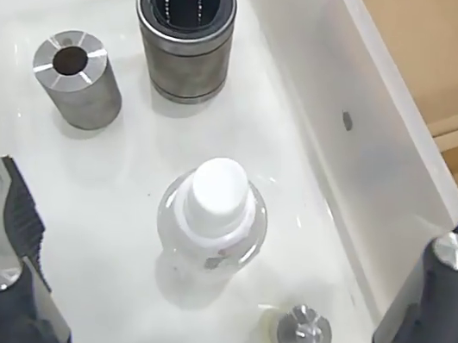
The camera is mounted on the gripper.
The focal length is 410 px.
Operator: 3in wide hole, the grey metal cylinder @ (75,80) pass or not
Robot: yes
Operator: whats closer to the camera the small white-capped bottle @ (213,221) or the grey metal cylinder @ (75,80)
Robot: the small white-capped bottle
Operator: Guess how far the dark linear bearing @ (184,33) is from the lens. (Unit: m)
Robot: roughly 0.205m
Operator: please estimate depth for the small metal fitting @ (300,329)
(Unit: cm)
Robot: roughly 21.9cm
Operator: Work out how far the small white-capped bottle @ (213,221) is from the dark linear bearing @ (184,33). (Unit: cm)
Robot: roughly 11.9cm
